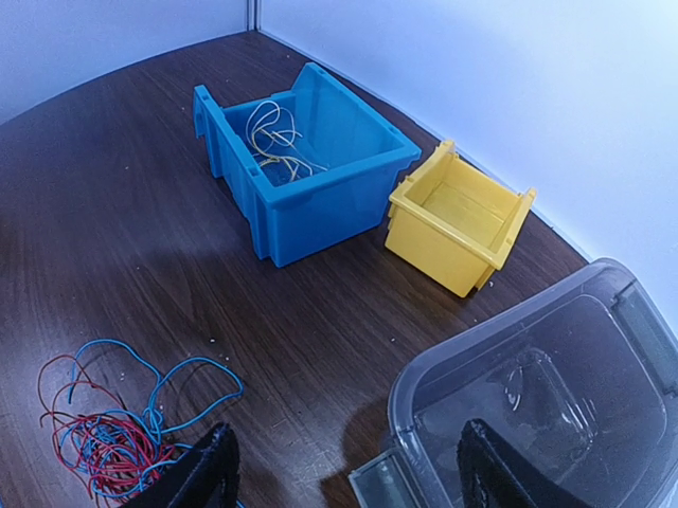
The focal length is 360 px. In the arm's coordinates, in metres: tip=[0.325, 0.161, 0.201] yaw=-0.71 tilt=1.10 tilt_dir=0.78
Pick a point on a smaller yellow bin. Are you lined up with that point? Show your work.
Smaller yellow bin: at (471, 224)
Going straight down, the gripper lands at: (314, 477)
Error right in the picture ≈ 0.183 m
Error up in the picture ≈ 0.275 m
Picture right, in the arm's axes = (cos(yaw), sin(yaw)) = (cos(-0.71), sin(-0.71)) = (0.758, -0.652)
Picture up, in the arm's axes = (-sin(yaw), cos(yaw)) = (0.652, 0.758)
Move = error right × picture right + error up × picture up = 0.183 × (0.758, -0.652) + 0.275 × (0.652, 0.758) = (0.318, 0.089) m
Goal = tip + move = (0.325, 0.161) + (0.318, 0.089) = (0.643, 0.250) m
Length of the move = √(0.318² + 0.089²) = 0.330 m
Lined up (within 0.02 m)? 0.330 ≥ 0.02, so no
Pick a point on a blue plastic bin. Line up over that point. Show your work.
Blue plastic bin: at (298, 217)
Going straight down, the gripper lands at: (314, 477)
Error right in the picture ≈ -0.023 m
Error up in the picture ≈ 0.197 m
Picture right, in the arm's axes = (cos(yaw), sin(yaw)) = (cos(-0.71), sin(-0.71)) = (0.758, -0.652)
Picture up, in the arm's axes = (-sin(yaw), cos(yaw)) = (0.652, 0.758)
Move = error right × picture right + error up × picture up = -0.023 × (0.758, -0.652) + 0.197 × (0.652, 0.758) = (0.111, 0.164) m
Goal = tip + move = (0.325, 0.161) + (0.111, 0.164) = (0.436, 0.325) m
Length of the move = √(0.111² + 0.164²) = 0.198 m
Lined up to begin with (within 0.02 m)? 0.198 ≥ 0.02, so no
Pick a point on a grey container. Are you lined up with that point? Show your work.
Grey container: at (570, 373)
Going straight down, the gripper lands at: (314, 477)
Error right in the picture ≈ 0.247 m
Error up in the picture ≈ 0.074 m
Picture right, in the arm's axes = (cos(yaw), sin(yaw)) = (cos(-0.71), sin(-0.71)) = (0.758, -0.652)
Picture up, in the arm's axes = (-sin(yaw), cos(yaw)) = (0.652, 0.758)
Move = error right × picture right + error up × picture up = 0.247 × (0.758, -0.652) + 0.074 × (0.652, 0.758) = (0.235, -0.105) m
Goal = tip + move = (0.325, 0.161) + (0.235, -0.105) = (0.560, 0.056) m
Length of the move = √(0.235² + (-0.105)²) = 0.257 m
Lined up (within 0.02 m)? 0.257 ≥ 0.02, so no
